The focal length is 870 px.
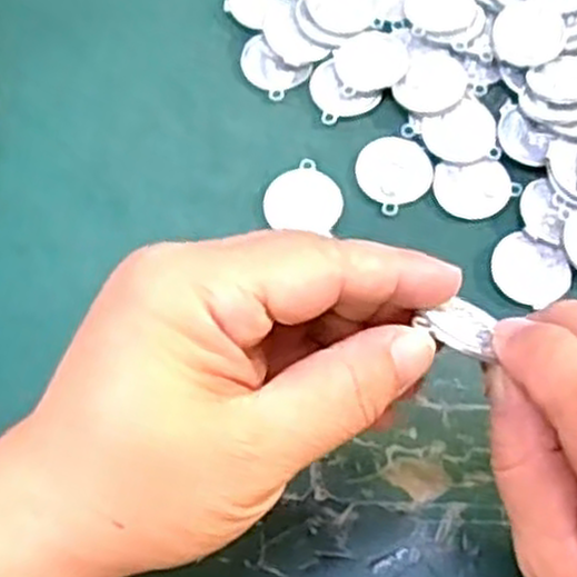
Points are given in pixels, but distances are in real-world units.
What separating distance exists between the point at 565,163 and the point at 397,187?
0.065 meters

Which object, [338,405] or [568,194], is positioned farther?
[568,194]

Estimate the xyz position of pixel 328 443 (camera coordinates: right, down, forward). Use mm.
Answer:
(9, 36, 204)

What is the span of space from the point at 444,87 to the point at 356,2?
56 mm

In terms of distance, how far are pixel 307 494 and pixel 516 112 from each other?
0.559ft

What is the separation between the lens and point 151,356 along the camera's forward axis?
0.196 m

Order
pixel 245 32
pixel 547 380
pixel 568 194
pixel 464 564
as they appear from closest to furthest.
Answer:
pixel 547 380 → pixel 464 564 → pixel 568 194 → pixel 245 32

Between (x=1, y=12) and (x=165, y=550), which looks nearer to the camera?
(x=165, y=550)

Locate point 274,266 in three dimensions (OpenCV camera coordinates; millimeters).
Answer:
(-3, -5, 204)

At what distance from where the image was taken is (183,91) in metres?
0.368

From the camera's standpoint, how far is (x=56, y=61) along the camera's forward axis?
1.241 ft

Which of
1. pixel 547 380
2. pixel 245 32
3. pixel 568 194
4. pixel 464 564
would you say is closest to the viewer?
pixel 547 380

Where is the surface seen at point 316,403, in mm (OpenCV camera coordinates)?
(7, 27, 202)

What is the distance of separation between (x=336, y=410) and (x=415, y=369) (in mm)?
27

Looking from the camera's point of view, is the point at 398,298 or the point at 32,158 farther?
the point at 32,158

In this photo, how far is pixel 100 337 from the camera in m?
0.204

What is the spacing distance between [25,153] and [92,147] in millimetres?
26

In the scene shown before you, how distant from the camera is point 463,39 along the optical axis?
0.359 m

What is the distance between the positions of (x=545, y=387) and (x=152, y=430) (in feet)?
0.297

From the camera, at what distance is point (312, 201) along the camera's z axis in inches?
13.32

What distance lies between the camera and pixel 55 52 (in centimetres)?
38.1

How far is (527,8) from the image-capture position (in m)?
0.360

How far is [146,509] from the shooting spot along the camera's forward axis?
0.635 ft
